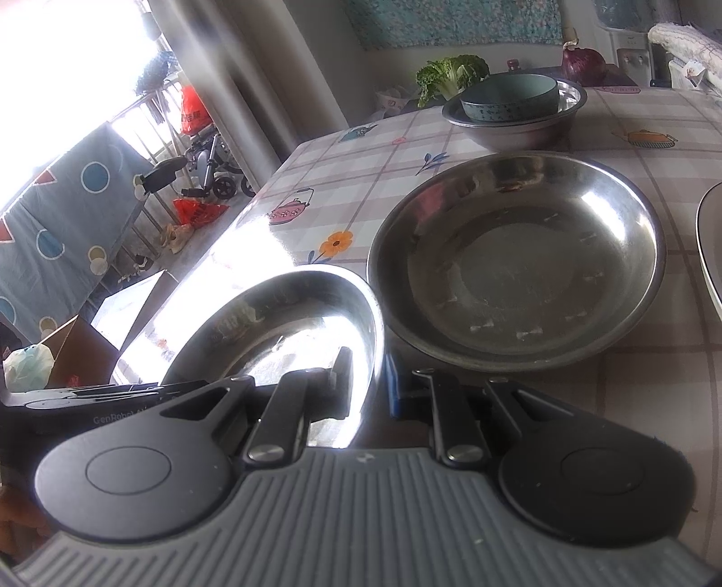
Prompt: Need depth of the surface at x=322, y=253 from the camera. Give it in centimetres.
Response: Maybe 32.2 centimetres.

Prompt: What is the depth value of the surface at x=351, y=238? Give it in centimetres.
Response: 32.1 centimetres.

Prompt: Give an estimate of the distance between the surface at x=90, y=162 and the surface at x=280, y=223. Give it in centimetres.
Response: About 217.2 centimetres, straight-line.

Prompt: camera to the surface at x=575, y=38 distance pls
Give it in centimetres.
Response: Roughly 127.1 centimetres.

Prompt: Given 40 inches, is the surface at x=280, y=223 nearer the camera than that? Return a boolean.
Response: True

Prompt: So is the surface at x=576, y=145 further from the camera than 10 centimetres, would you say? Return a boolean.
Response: True

